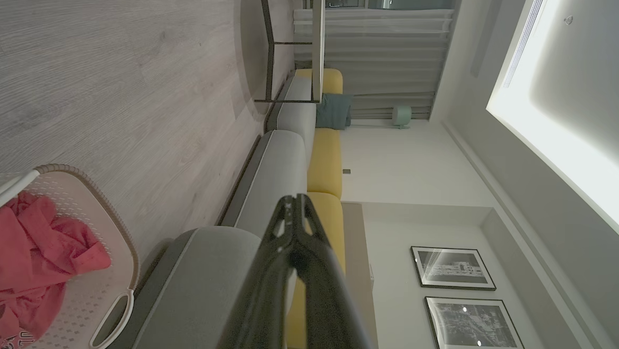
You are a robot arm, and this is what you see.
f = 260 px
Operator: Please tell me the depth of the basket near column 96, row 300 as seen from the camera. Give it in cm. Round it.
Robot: around 44 cm
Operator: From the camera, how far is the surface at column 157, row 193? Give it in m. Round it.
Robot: around 0.77 m
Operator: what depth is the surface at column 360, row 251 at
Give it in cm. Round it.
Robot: around 237 cm
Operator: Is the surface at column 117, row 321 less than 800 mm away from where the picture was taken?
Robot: yes
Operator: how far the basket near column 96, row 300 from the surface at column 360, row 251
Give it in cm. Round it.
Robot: around 215 cm
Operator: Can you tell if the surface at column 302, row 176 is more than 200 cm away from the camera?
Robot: no
